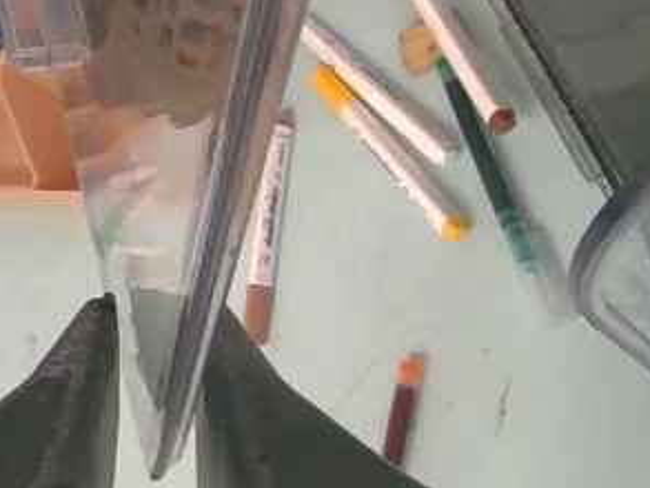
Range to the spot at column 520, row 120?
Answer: 45.5 cm
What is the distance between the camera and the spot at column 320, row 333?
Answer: 47.5 cm
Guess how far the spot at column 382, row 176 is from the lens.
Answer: 48.2 cm
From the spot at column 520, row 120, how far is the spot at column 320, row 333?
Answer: 13.6 cm
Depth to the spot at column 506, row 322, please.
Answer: 43.6 cm
